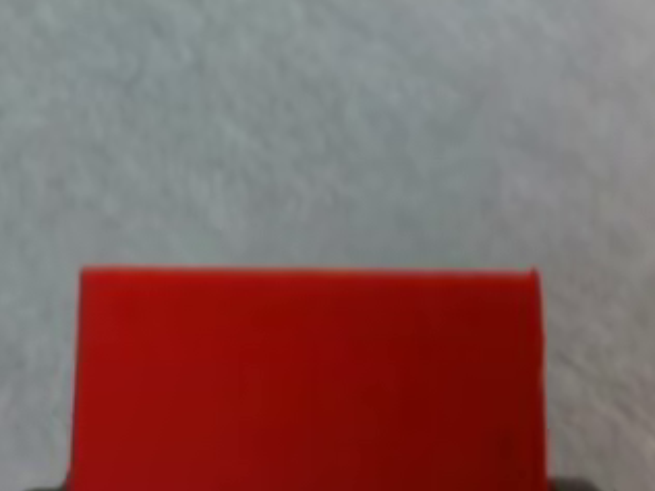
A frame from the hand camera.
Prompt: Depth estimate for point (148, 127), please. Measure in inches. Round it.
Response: 15 inches

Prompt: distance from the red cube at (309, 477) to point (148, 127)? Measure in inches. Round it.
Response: 12 inches

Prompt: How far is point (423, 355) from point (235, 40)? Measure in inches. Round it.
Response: 12 inches

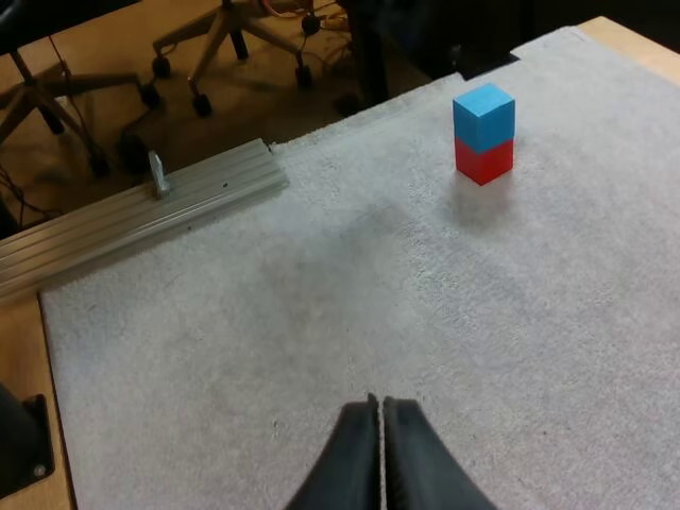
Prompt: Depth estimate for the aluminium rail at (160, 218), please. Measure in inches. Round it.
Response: 25 inches

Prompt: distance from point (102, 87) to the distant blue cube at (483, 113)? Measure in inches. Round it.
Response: 80 inches

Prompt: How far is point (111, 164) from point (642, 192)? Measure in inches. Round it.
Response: 71 inches

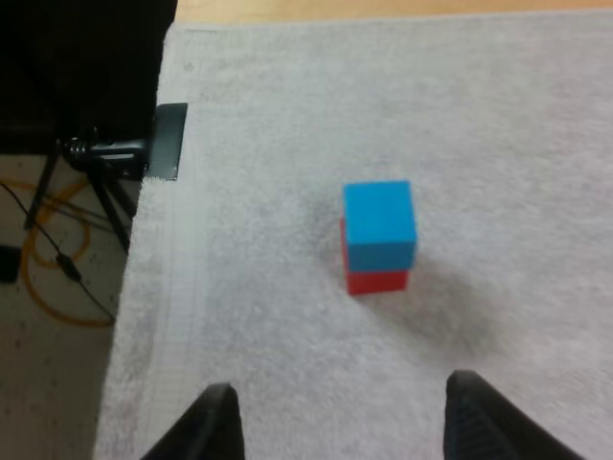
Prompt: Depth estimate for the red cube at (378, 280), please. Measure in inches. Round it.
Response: 14 inches

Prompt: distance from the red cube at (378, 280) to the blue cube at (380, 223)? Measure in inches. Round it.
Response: 2 inches

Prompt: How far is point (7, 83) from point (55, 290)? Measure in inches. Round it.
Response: 16 inches

